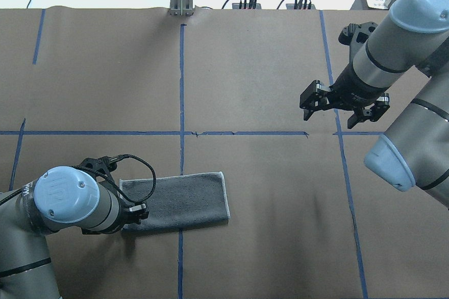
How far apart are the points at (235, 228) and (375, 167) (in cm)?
37.9
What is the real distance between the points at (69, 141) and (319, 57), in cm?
70.6
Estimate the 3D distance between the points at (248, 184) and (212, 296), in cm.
26.8
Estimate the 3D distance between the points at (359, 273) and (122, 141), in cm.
62.9
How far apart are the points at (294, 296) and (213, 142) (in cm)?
39.9
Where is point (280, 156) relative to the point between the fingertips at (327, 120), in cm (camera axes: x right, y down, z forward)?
-5.9, 6.8, 14.7
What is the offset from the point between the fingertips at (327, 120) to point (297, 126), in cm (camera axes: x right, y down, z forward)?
-1.0, -1.1, 17.2
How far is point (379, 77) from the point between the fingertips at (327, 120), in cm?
20.1
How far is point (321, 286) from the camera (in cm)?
77.0
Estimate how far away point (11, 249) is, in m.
0.494
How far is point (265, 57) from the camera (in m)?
0.982
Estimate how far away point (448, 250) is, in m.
0.796
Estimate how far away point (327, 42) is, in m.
0.996
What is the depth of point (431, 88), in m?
0.469
